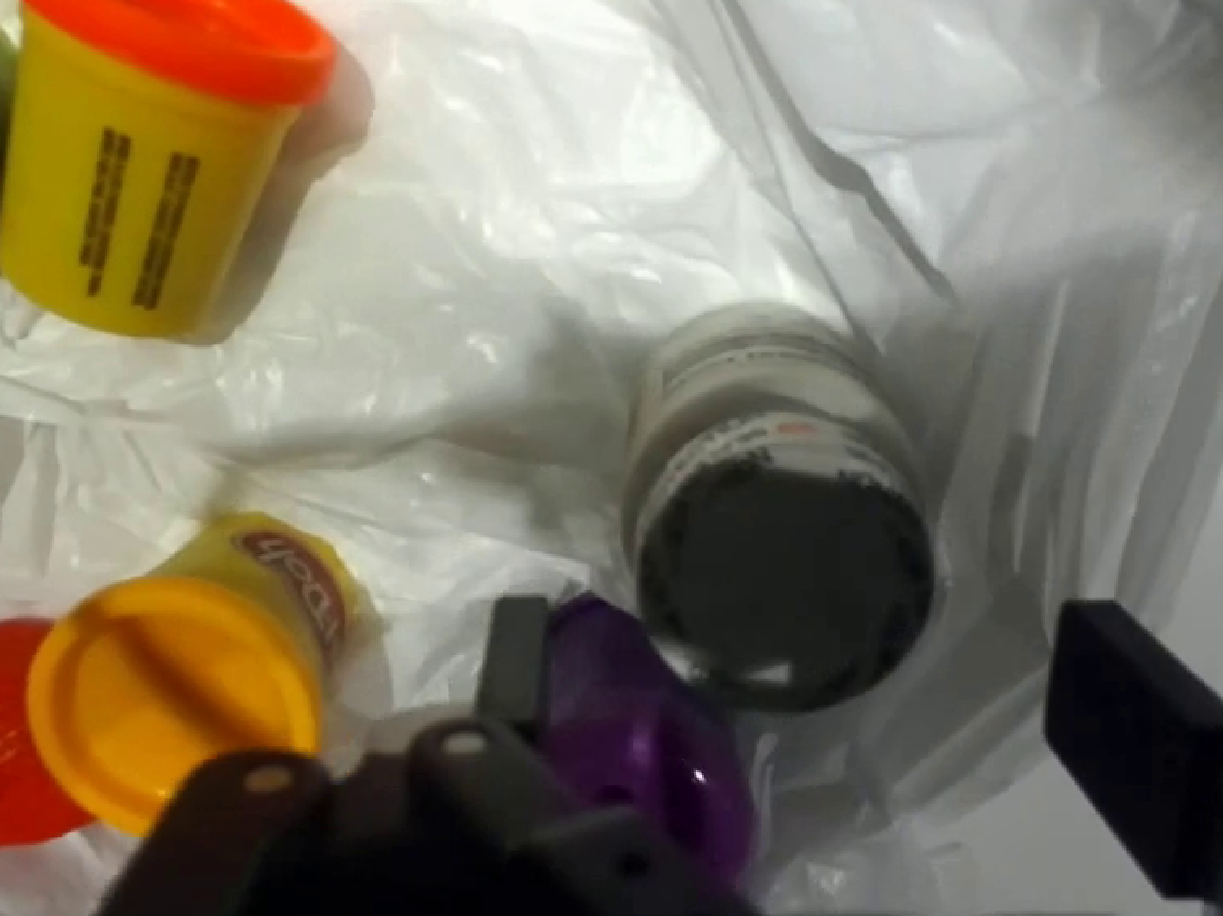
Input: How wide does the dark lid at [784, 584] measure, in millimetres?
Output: Just about 38 mm.
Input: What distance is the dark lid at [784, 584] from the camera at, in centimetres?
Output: Looks like 15.6 cm.
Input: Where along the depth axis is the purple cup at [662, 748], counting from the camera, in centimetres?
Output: The camera is 19.5 cm from the purple cup at [662, 748].
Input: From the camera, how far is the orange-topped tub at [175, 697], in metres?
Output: Looks like 0.206 m.
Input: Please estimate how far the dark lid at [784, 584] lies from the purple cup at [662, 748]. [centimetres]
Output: The distance is about 5.1 cm.
